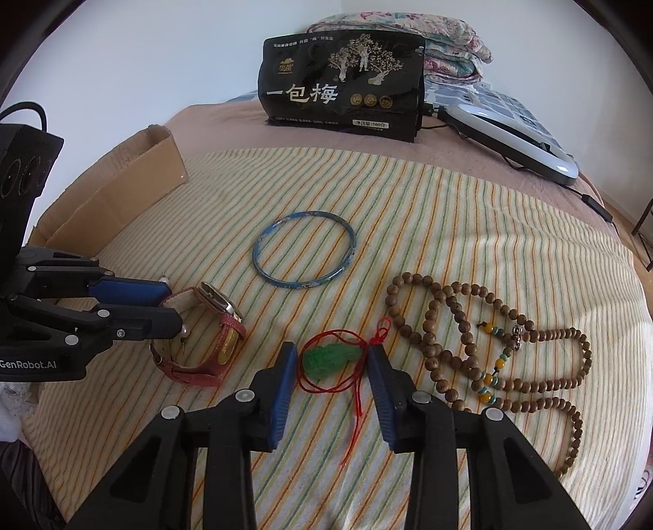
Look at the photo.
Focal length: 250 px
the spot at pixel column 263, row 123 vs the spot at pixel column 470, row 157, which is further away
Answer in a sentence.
The spot at pixel column 263, row 123 is further away.
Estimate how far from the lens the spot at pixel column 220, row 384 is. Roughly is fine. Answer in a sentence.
I'd estimate 12 centimetres.
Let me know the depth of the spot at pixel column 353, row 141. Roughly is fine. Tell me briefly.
About 27 centimetres from the camera.
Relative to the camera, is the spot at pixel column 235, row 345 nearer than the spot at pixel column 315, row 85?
yes
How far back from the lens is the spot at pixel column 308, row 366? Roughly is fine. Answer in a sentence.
The spot at pixel column 308, row 366 sits about 12 centimetres away.
